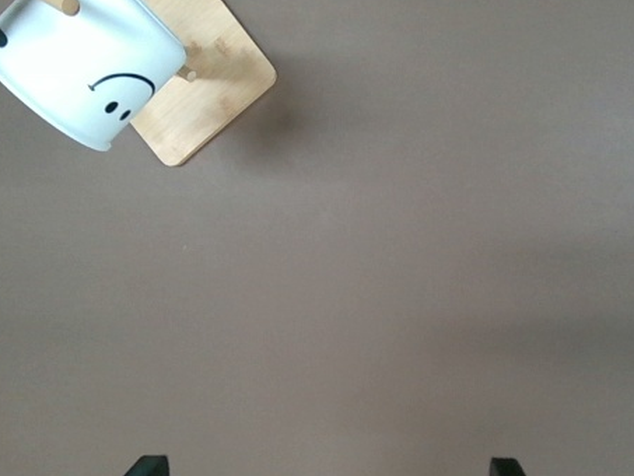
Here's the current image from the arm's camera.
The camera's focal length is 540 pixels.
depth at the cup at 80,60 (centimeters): 33.1
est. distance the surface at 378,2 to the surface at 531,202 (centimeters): 26.8
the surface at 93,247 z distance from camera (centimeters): 65.7
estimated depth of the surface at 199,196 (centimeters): 63.3
